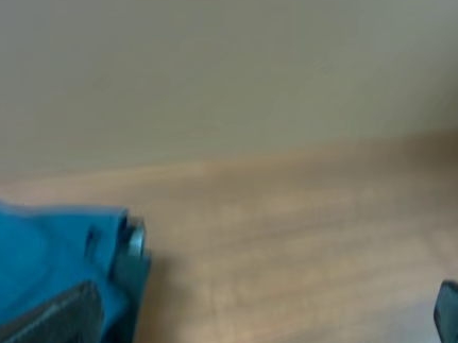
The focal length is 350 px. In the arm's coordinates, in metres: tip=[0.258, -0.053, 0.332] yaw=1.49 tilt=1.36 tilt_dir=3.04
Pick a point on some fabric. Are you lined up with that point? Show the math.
Fabric: pixel (14, 254)
Where the gripper would land if lowered vertically: below the image
Offset right in the image ≈ -0.246 m
Offset up in the image ≈ 0.171 m
Image right, in the arm's axes = (cos(yaw), sin(yaw)) = (cos(1.49), sin(1.49)) = (0.081, 0.997)
Image up, in the arm's axes = (-sin(yaw), cos(yaw)) = (-0.997, 0.081)
Move = offset right · image right + offset up · image up = -0.246 · (0.081, 0.997) + 0.171 · (-0.997, 0.081) = (-0.190, -0.231) m
New position = tip + move = (0.258, -0.053) + (-0.190, -0.231) = (0.068, -0.284) m
Length of the move = √((-0.190)² + (-0.231)²) = 0.299 m
Lined up (within 0.02 m)? 0.299 ≥ 0.02, so no
